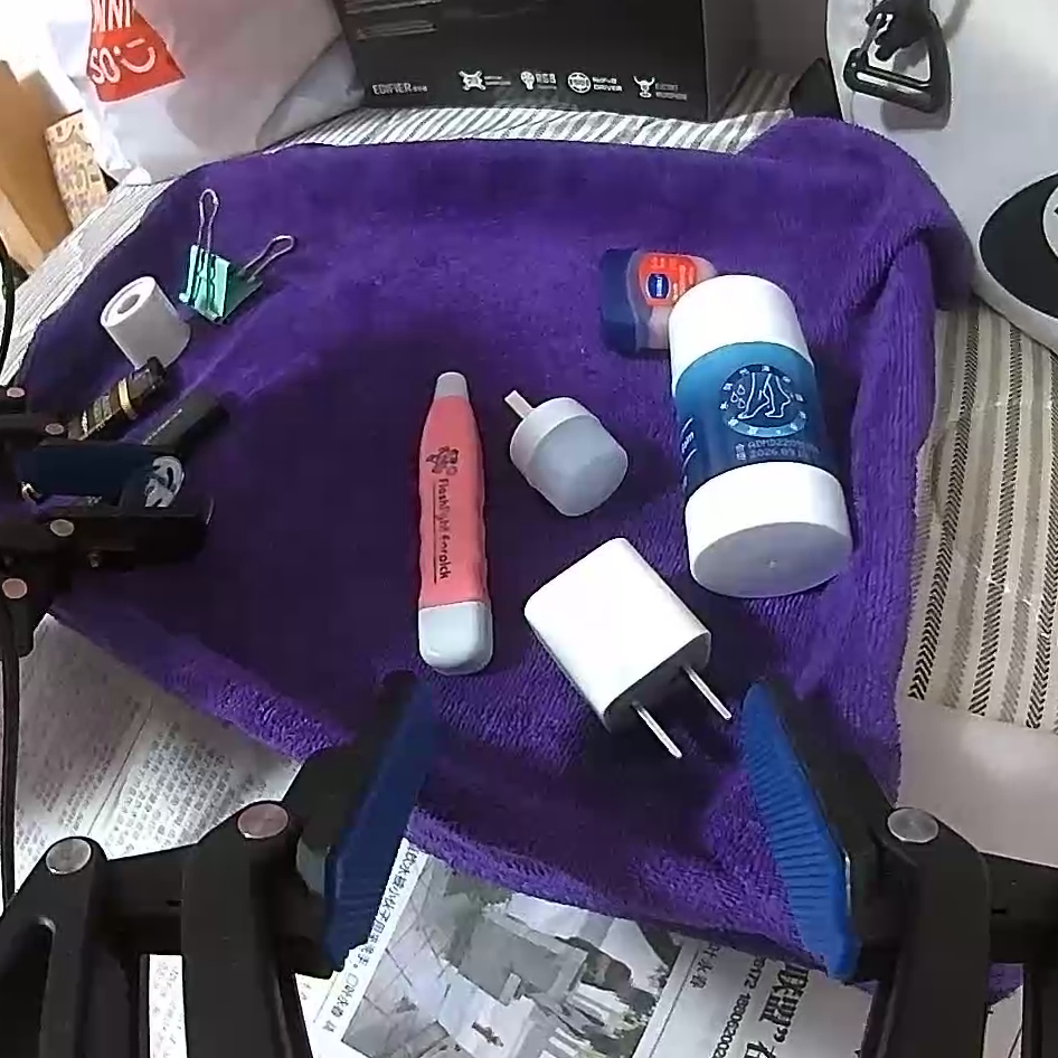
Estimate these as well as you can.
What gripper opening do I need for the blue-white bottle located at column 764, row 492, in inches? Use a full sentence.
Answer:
The width of the blue-white bottle located at column 764, row 492 is 1.3 inches.
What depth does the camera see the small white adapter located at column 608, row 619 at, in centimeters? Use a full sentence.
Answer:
The small white adapter located at column 608, row 619 has a depth from the camera of 13.2 centimeters.
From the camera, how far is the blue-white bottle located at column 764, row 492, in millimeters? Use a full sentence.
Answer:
The distance from the camera to the blue-white bottle located at column 764, row 492 is 132 millimeters.
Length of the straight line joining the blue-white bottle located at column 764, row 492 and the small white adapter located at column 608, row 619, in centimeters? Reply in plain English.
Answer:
Straight-line distance, the blue-white bottle located at column 764, row 492 to the small white adapter located at column 608, row 619: 3.9 centimeters.
